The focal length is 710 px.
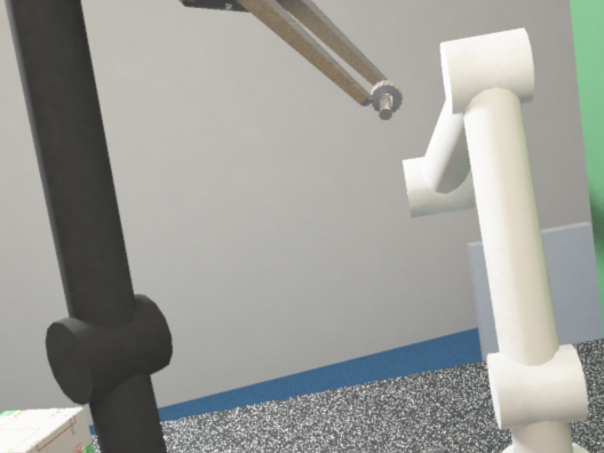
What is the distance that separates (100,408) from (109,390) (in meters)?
0.027

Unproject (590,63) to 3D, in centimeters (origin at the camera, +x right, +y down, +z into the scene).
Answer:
(36.6, -20.7, 90.1)

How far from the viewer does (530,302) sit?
24.13 inches

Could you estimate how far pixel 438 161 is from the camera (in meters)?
0.756

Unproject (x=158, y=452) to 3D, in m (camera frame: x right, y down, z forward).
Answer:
(-0.147, 0.231, 0.731)

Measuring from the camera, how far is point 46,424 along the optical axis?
1.657 ft

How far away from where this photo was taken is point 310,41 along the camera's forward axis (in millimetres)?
417

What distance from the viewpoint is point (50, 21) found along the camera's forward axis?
0.633 meters

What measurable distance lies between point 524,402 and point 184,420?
51.6 cm

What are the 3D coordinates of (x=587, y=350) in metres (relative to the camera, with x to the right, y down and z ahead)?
(0.387, 0.168, 0.958)

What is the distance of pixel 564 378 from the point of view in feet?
1.960

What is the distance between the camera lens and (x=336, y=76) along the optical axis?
1.348ft

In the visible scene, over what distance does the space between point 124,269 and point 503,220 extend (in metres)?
0.362

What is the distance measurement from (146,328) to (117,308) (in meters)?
0.038

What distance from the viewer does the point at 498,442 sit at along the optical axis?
0.758 meters

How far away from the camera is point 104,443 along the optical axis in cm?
71.4
